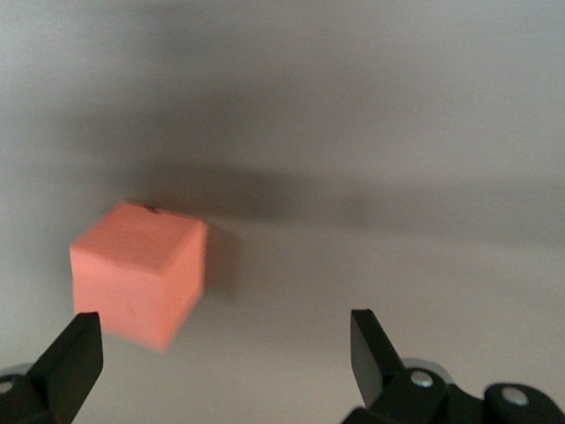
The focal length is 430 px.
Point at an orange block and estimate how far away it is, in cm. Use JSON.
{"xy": [138, 260], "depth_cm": 23.3}
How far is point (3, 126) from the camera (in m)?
0.32
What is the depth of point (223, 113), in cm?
26.1
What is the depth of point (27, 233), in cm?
35.2
